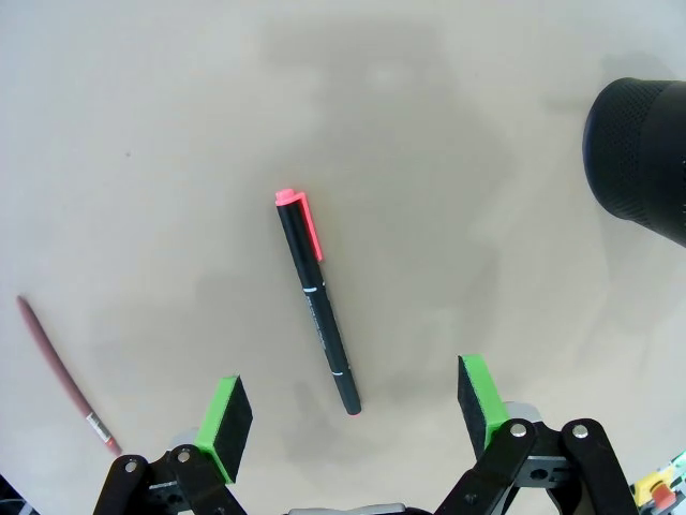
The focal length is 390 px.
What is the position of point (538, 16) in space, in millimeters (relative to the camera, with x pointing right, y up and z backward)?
(95, 120, -146)

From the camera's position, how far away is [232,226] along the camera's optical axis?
0.184 m

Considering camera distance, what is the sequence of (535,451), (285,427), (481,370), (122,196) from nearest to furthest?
(535,451), (481,370), (122,196), (285,427)

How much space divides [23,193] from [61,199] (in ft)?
0.114

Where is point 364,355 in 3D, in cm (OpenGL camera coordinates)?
(1.1, -5.1, -21.2)

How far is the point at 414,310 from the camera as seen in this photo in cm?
20.2

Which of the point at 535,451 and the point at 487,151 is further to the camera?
the point at 487,151

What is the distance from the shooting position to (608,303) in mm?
203

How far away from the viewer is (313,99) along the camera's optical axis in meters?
0.163

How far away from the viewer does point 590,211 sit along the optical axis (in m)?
0.182

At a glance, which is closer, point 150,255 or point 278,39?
point 278,39

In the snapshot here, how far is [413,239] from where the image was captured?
188mm

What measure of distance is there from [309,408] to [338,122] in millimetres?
164

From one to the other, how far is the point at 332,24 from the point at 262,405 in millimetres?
212

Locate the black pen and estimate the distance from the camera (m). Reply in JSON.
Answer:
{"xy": [318, 310], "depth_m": 0.191}

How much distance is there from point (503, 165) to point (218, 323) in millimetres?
169

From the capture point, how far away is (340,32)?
5.98 inches

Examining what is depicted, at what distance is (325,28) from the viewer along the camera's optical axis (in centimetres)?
15.1
